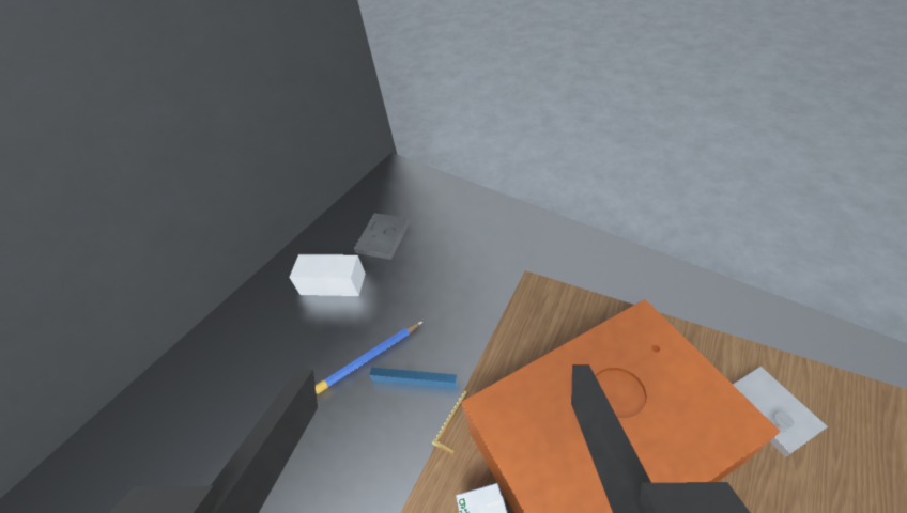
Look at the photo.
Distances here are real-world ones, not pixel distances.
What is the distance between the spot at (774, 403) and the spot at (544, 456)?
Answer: 25.2 cm
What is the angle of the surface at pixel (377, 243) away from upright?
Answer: 89°
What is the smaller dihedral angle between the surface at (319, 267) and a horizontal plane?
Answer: 0°
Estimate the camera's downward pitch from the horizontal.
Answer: 49°
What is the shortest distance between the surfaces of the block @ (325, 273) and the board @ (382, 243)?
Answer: 3.2 cm
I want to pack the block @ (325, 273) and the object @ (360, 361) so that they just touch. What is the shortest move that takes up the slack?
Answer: 8.7 cm
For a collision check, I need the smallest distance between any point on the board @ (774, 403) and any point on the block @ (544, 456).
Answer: 3.0 cm
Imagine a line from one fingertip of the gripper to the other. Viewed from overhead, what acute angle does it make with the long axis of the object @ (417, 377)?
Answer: 8°
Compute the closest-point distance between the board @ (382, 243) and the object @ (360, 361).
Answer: 12.1 cm
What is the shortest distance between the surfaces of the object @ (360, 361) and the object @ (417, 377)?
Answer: 1.6 cm
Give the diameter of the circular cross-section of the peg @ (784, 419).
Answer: 1.6 cm
